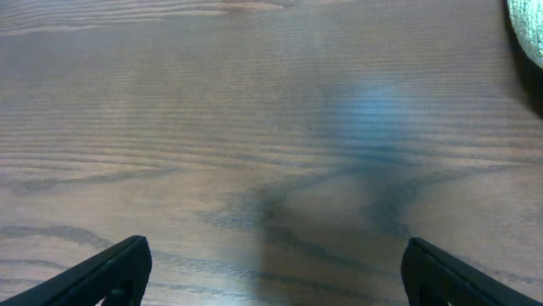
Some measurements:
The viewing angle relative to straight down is 26°.
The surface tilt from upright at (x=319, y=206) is 90°.
